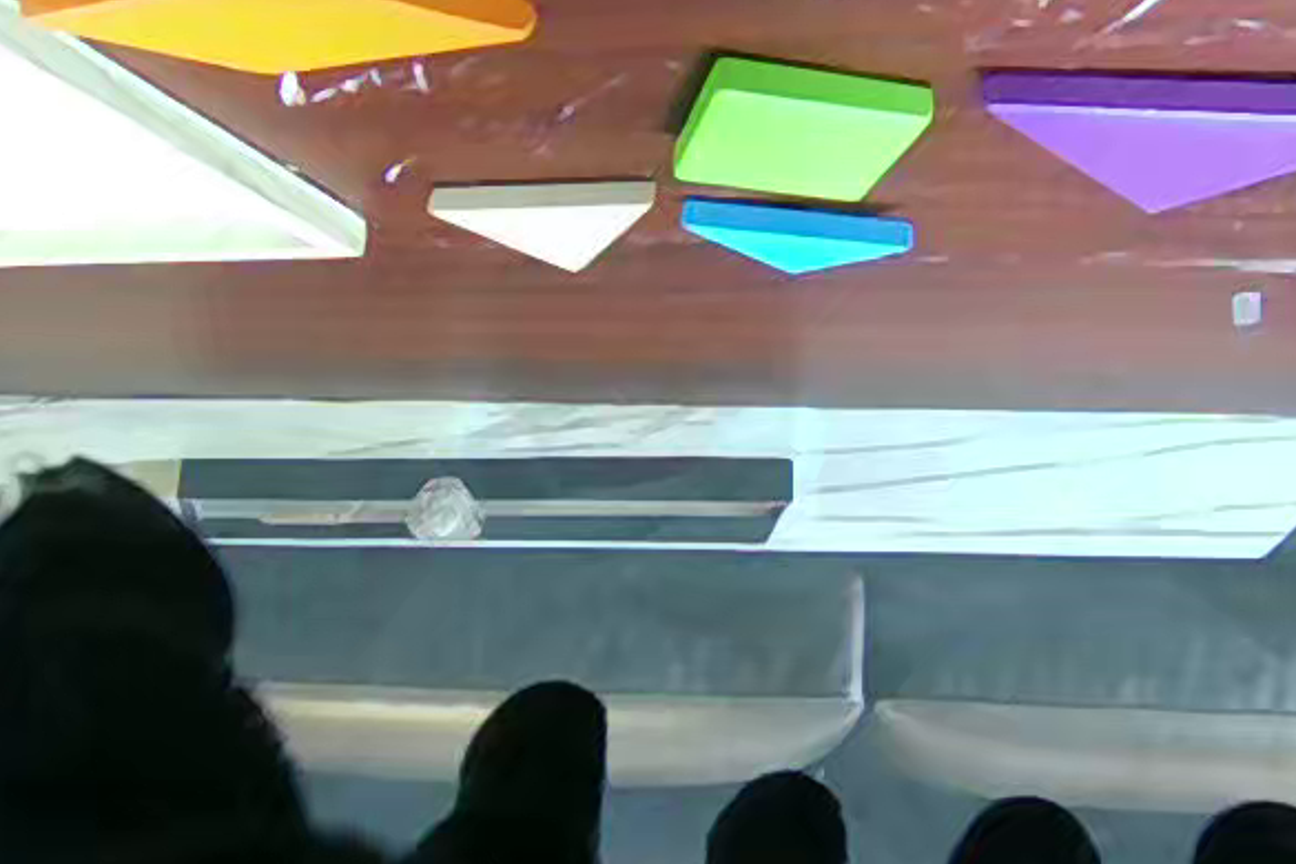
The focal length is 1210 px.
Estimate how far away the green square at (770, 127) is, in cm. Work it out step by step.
Physical size ~ 5.0 cm
Edge pixels: (690, 116), (909, 148)
Size in the image = sqrt((909 - 690)**2 + (148 - 116)**2) = 221 px
Depth = focal length * physical size / size in the image = 1210 * 5.0 / 221 = 27.4 cm
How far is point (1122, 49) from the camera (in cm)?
23.8
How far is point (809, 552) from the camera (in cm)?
67.5
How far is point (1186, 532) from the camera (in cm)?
62.6
